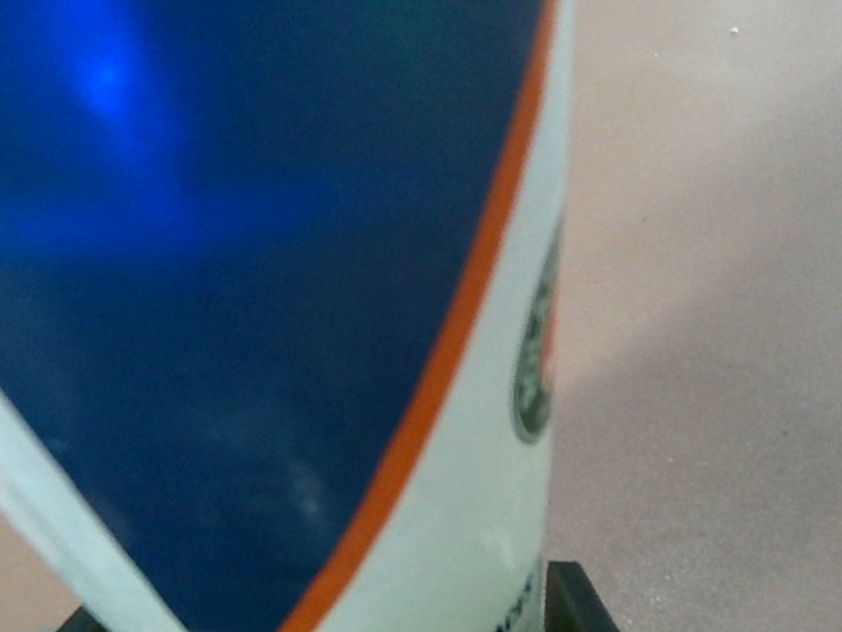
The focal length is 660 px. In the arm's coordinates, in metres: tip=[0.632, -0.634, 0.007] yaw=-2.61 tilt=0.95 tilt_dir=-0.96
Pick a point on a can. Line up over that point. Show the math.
Can: at (206, 214)
Where the gripper would land: (360, 615)
Gap right in the picture ≈ 0.013 m (measured in the arm's xy plane; from this camera angle, the point appears left of the landing spot)
Gap up in the picture ≈ -0.040 m (measured in the arm's xy plane; from this camera angle, the point appears above the landing spot)
Picture right, in the arm's axes = (cos(yaw), sin(yaw)) = (cos(-2.61), sin(-2.61)) = (-0.862, -0.507)
Picture up, in the arm's axes = (-sin(yaw), cos(yaw)) = (0.507, -0.862)
Move = gap right × picture right + gap up × picture up = 0.013 × (-0.862, -0.507) + (-0.040) × (0.507, -0.862) = (-0.031, 0.028) m
Goal = tip + move = (0.632, -0.634) + (-0.031, 0.028) = (0.601, -0.606) m
Length of the move = √((-0.031)² + 0.028²) = 0.042 m
Lined up before moving (within 0.02 m)? 0.042 ≥ 0.02, so no
